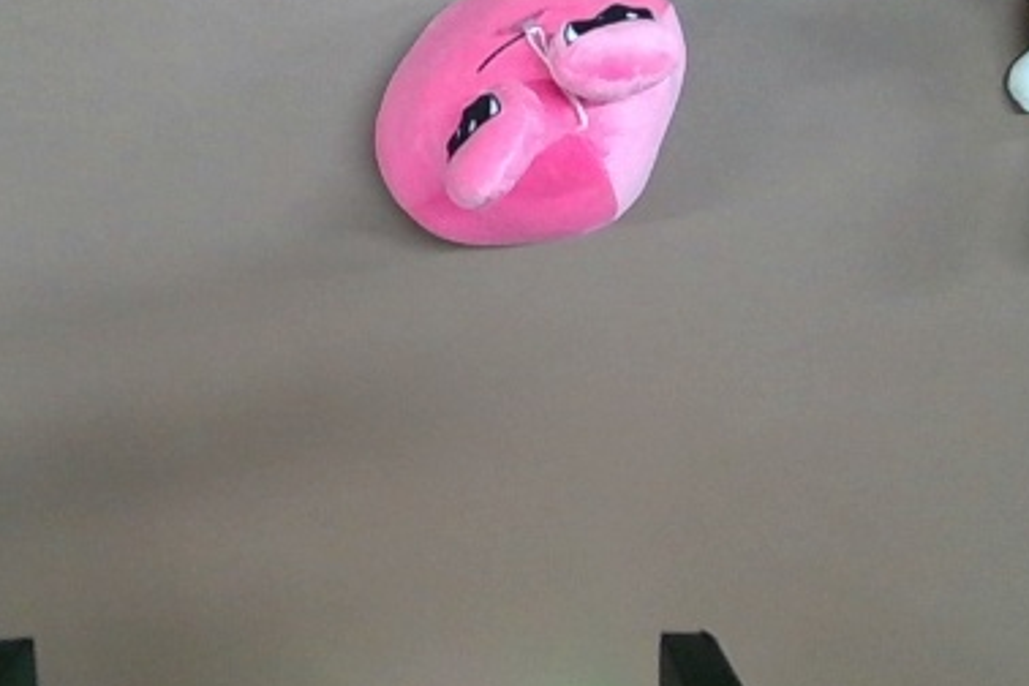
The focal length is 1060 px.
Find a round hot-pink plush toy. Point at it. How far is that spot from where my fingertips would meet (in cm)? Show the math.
Where the fingertips would meet: at (351, 652), depth ≈ 16.4 cm
Round hot-pink plush toy: at (526, 112), depth ≈ 48.8 cm
Ahead = object depth - fingertip depth = 48.8 - 16.4 = 32.4 cm
Right of the fingertips ≈ 6.0 cm
Down from the fingertips ≈ -13.2 cm
Straight-line distance = sqrt(ahead^2 + right^2 + down^2) = sqrt(32.4^2 + 6.0^2 + (-13.2)^2) = 35.5 cm
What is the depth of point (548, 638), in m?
0.754
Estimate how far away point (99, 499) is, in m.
0.728
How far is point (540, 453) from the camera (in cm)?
72.5
